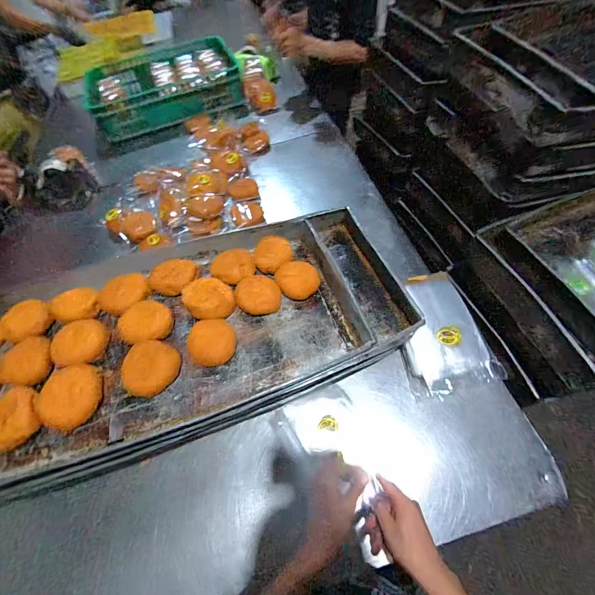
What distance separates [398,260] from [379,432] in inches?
16.99

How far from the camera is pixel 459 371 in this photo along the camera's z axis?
2.078ft

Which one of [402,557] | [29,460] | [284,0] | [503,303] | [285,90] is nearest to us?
[402,557]

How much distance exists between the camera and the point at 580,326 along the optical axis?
0.59 meters

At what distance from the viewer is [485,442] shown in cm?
58.6

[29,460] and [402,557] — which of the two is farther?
[29,460]

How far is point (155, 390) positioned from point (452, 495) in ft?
1.91

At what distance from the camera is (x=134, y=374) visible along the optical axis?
22.30 inches

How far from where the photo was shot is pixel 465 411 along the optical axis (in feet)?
2.00

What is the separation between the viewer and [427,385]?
24.80 inches

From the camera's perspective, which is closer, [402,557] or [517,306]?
[402,557]

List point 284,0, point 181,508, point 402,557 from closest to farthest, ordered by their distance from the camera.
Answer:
1. point 402,557
2. point 181,508
3. point 284,0

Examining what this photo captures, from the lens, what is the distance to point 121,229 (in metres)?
0.96

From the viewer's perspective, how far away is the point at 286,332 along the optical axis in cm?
64.2

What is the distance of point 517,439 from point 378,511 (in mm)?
347

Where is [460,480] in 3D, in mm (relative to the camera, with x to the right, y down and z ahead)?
(304, 342, 559)

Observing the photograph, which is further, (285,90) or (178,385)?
(285,90)

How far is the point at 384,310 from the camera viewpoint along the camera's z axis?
0.66 m

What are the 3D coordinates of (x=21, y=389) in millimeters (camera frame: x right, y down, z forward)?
(-504, 169, 546)

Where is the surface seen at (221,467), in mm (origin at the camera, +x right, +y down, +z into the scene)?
(-157, 353, 620)

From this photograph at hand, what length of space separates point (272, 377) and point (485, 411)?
1.437 feet

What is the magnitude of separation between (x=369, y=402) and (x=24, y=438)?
2.106ft

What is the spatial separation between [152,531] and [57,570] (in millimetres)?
158
